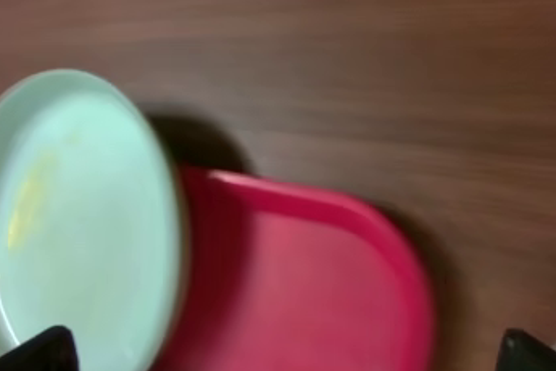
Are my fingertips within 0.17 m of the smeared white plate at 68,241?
no
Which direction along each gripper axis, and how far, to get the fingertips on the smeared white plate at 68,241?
0.128 m to the left, 0.096 m down, 0.182 m forward
